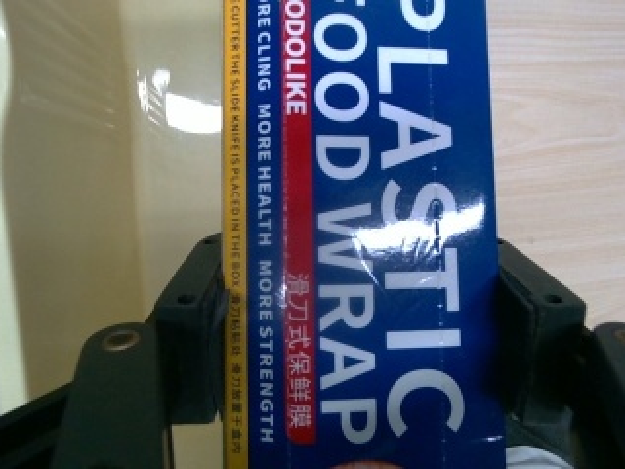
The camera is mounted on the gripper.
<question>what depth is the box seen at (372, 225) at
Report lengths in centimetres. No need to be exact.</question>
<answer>That's 8 cm.</answer>
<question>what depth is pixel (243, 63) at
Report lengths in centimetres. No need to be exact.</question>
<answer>That's 8 cm.</answer>
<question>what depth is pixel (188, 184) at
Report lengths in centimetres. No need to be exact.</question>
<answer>That's 29 cm.</answer>
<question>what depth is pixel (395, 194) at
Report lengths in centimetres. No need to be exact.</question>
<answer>That's 9 cm.</answer>
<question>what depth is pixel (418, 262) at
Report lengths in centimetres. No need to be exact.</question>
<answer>That's 8 cm.</answer>
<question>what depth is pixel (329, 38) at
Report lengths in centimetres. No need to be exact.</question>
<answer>That's 9 cm.</answer>
